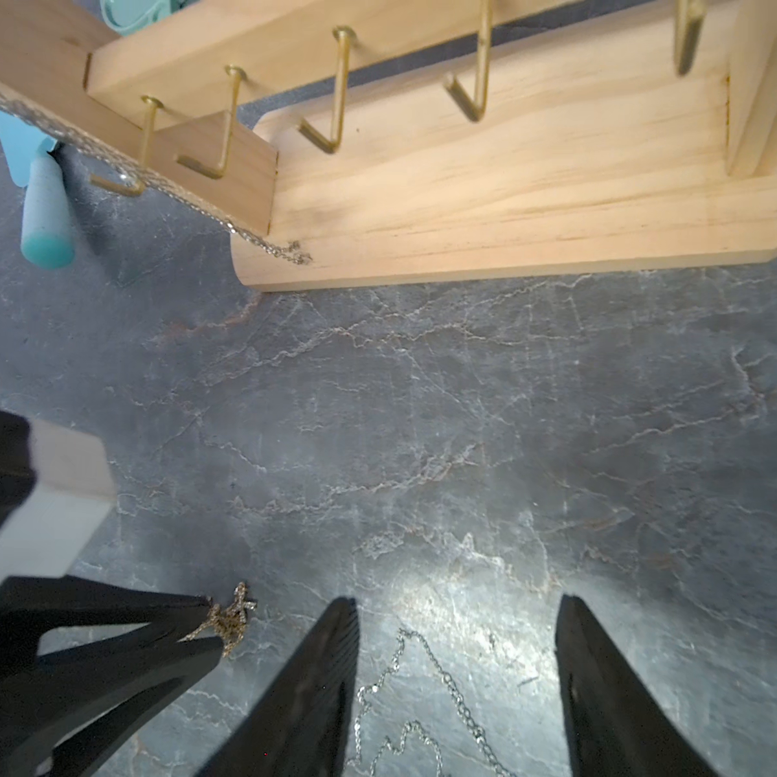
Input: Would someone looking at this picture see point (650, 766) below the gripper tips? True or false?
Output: True.
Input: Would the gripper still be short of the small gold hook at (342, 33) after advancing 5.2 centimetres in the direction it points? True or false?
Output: True.
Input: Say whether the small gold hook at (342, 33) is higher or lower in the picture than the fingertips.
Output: The small gold hook at (342, 33) is higher in the picture.
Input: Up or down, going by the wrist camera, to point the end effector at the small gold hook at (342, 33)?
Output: To be aimed dead at the small gold hook at (342, 33), I should move in my camera view up.
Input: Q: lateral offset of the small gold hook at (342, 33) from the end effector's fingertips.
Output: Taken left-right from the claw, the small gold hook at (342, 33) is located 2.9 centimetres to the left.
